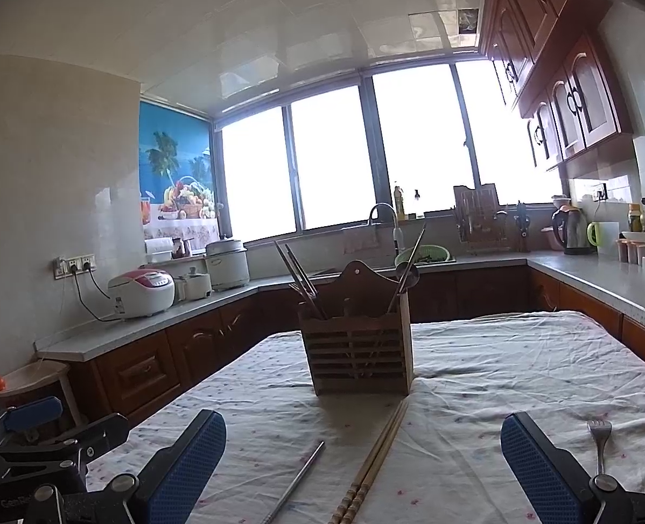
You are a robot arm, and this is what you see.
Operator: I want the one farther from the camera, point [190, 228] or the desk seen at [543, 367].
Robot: Point [190, 228] is further away.
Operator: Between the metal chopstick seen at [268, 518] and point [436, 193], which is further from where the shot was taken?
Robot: Point [436, 193] is farther.
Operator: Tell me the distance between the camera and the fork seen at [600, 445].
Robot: Somewhere near 0.19 m.
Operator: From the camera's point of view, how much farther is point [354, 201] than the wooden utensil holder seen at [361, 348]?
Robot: Approximately 1.97 m.
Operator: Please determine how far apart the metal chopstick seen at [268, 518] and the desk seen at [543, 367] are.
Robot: Around 0.42 m.
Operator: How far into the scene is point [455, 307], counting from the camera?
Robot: Roughly 1.47 m.
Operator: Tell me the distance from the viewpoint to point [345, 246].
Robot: 2.23 m, roughly.
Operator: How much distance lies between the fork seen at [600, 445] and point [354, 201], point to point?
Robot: ~2.30 m
